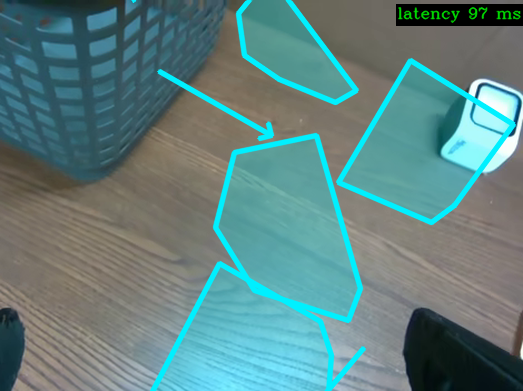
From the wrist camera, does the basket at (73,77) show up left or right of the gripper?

Left.

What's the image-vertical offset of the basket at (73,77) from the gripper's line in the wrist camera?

34 millimeters up.

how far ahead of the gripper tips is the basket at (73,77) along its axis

237 millimeters.

